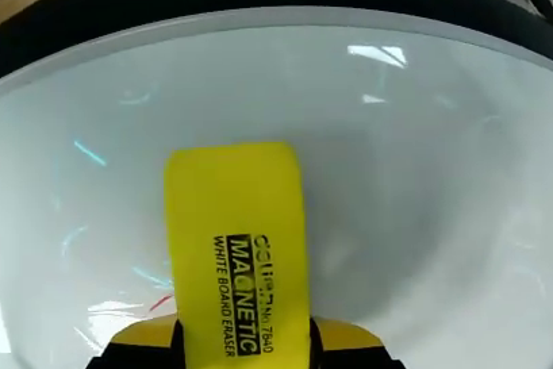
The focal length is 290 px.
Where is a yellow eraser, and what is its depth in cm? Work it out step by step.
Pixel: (231, 196)
Edge pixels: (174, 286), (306, 276)
Size in pixels = √((306 − 174)² + (286 − 276)²) = 132 px
Actual size ≈ 4.6 cm
Depth = focal length × actual size / size in pixels = 290 × 4.6 / 132 = 10.1 cm
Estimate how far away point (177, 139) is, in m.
0.13
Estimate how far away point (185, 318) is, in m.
0.09
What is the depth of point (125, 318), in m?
0.12
